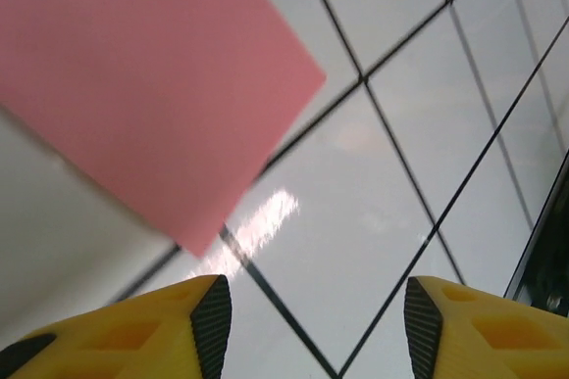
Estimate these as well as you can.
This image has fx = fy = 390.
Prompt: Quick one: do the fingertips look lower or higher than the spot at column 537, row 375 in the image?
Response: Higher.

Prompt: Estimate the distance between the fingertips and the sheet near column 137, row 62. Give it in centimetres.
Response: 9.1 cm.

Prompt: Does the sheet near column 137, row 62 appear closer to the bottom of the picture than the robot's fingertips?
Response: No.

